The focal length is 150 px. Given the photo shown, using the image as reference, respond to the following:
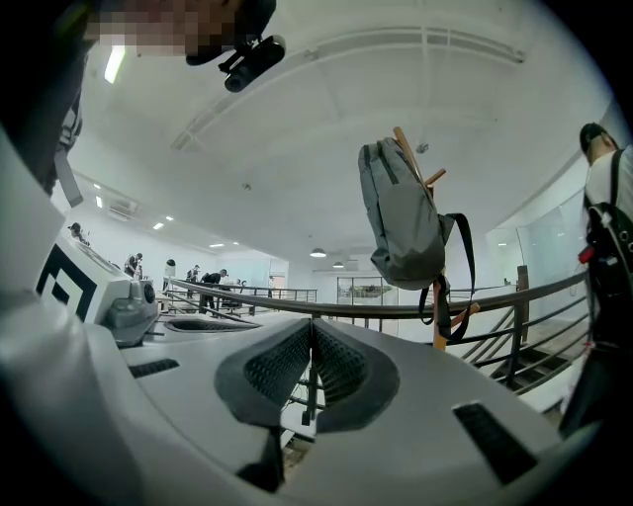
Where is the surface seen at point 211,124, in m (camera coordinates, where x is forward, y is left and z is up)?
(1.761, 1.696, 2.096)

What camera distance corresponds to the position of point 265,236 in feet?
15.107

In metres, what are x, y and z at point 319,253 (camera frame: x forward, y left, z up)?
(5.618, -0.277, -0.169)

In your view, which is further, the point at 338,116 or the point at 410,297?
the point at 410,297

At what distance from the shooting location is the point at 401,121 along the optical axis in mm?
1719

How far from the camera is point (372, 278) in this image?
652.1 centimetres

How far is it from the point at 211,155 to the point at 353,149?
2.851 meters

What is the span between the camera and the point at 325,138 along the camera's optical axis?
7.464ft

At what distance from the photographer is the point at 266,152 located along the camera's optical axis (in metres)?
2.547

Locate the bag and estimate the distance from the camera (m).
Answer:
[402,221], 0.247 m

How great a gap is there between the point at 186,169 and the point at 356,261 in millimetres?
6494

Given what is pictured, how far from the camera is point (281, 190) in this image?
3575 mm

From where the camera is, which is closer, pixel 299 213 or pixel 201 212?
pixel 201 212

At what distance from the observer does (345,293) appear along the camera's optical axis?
6.560 meters

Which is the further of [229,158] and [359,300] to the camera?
[359,300]

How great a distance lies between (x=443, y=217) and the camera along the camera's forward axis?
209mm

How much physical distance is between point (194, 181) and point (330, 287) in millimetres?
6273

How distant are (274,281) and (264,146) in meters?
5.035
